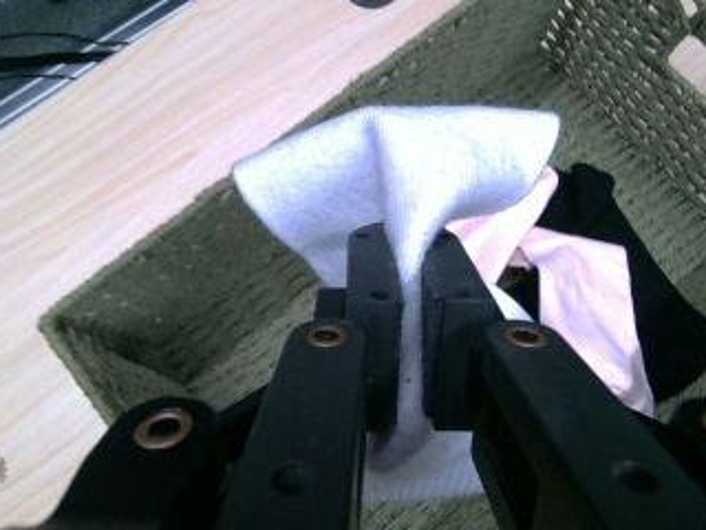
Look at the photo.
- Check whether the distance from the camera to the spot at pixel (629, 186) is below 200 mm. Yes or no?
- no
- Depth to the spot at pixel (598, 175), please. Measure in mm.
- 343 mm
- Can you tell how far the spot at pixel (312, 389) is from the camera? Measure in mm.
- 64 mm
- How far into the scene is the spot at pixel (517, 142), counting from the camera? Measure in mm.
- 119 mm
- the camera and the spot at pixel (135, 380) less than 200 mm apart? Yes or no?
- no
- How far off is the spot at pixel (155, 80) from whoever took this picture? Measure in mm.
- 390 mm
- What's the distance from my viewpoint to the spot at pixel (301, 493)? Measure in mm.
- 49 mm
- distance the spot at pixel (301, 493) and the spot at pixel (312, 389)
Measure in mm.
- 17 mm
